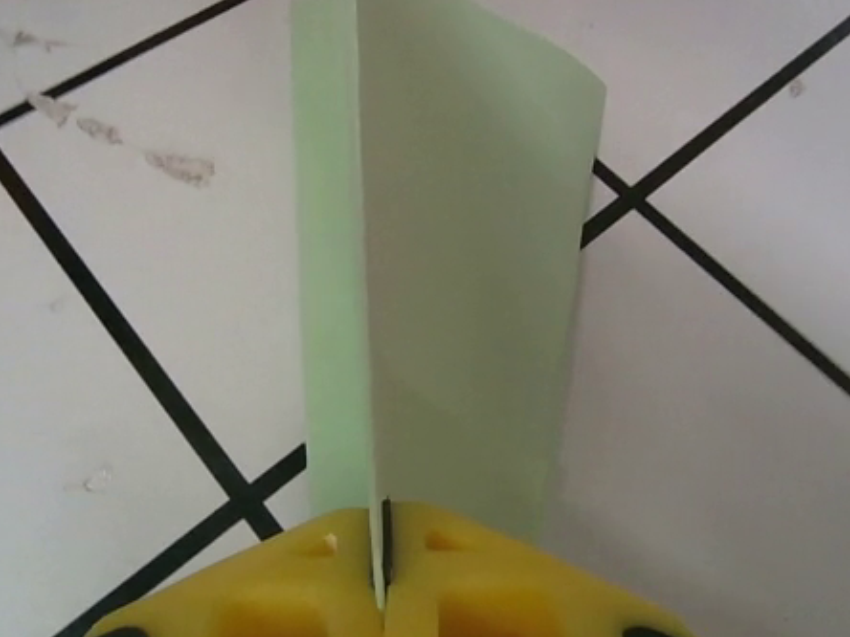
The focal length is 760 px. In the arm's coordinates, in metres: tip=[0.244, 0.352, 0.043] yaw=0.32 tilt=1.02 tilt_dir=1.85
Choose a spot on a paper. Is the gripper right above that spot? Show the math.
Paper: at (447, 125)
Where the gripper would land: (372, 594)
Offset right in the picture ≈ 0.018 m
Offset up in the picture ≈ 0.095 m
Picture right, in the arm's axes = (cos(yaw), sin(yaw)) = (cos(0.32), sin(0.32)) = (0.949, 0.315)
Picture up, in the arm's axes = (-sin(yaw), cos(yaw)) = (-0.315, 0.949)
Move = offset right * picture right + offset up * picture up = 0.018 * (0.949, 0.315) + 0.095 * (-0.315, 0.949) = (-0.013, 0.096) m
Target = tip + move = (0.244, 0.352) + (-0.013, 0.096) = (0.231, 0.448) m
Distance to move = sqrt((-0.013)^2 + 0.096^2) = 0.097 m
Lined up (within 0.02 m)? 0.097 >= 0.02, so no
